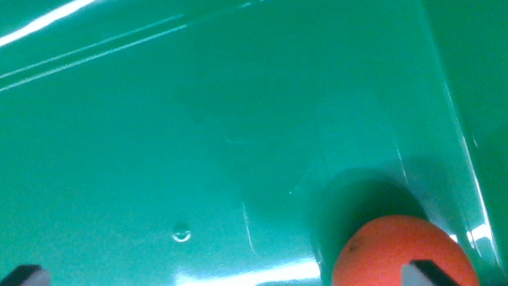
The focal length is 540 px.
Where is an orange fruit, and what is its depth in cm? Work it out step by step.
Position in the image: (389, 252)
Edge pixels: (341, 250), (462, 250)
Size in pixels = 462 - 341 = 121 px
Physical size ~ 5.9 cm
Depth = focal length * physical size / size in pixels = 540 * 5.9 / 121 = 26.3 cm
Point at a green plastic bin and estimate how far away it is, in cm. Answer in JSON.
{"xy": [208, 127], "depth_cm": 31.4}
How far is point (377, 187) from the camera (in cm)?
31.5
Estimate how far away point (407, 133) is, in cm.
31.2
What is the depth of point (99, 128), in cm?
31.6
